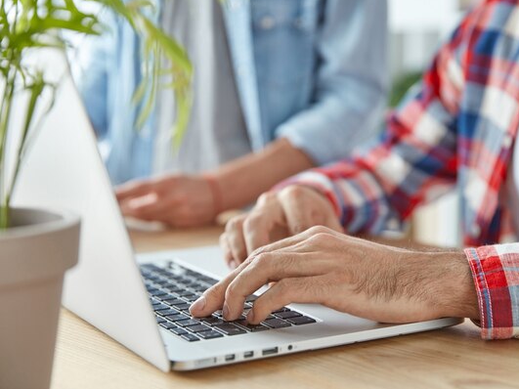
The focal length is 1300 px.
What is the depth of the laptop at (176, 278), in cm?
98.3
